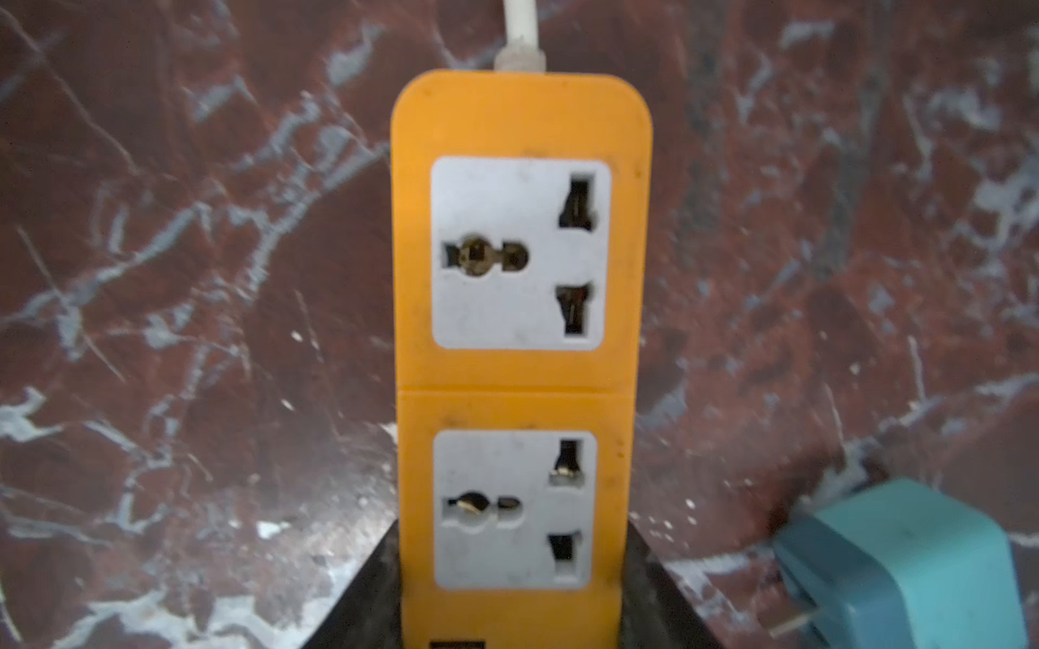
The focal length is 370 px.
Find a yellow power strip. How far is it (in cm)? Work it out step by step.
Pixel: (521, 384)
Endpoints: (396, 360), (637, 360)
Span in the image = 637 − 396 = 241 px
Actual span ≈ 4.8 cm
Distance = focal length × actual span ÷ span in the image = 370 × 4.8 ÷ 241 = 7.4 cm
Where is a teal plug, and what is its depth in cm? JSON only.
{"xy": [896, 566], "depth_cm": 9.2}
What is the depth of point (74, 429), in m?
0.102
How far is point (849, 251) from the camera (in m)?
0.106
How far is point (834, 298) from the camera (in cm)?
10.8
